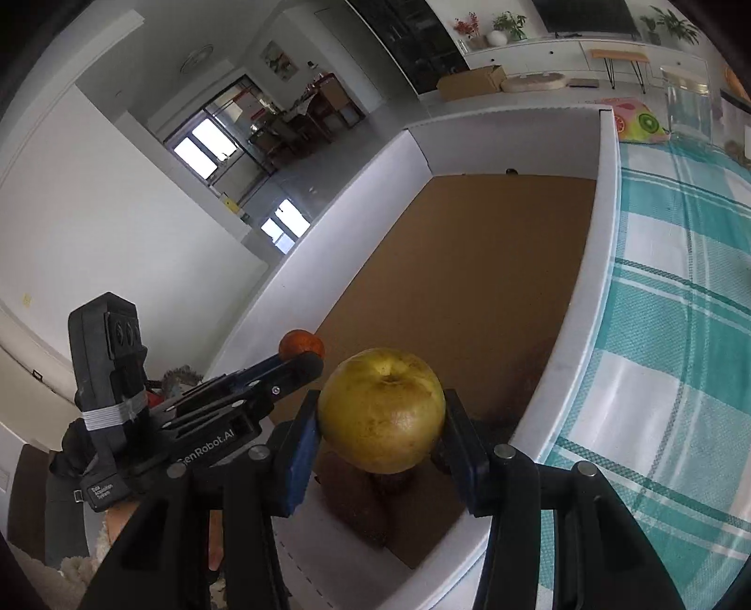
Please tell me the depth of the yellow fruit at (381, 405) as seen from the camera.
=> The depth is 92mm.
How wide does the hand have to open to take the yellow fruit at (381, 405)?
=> The yellow fruit at (381, 405): about 45mm.
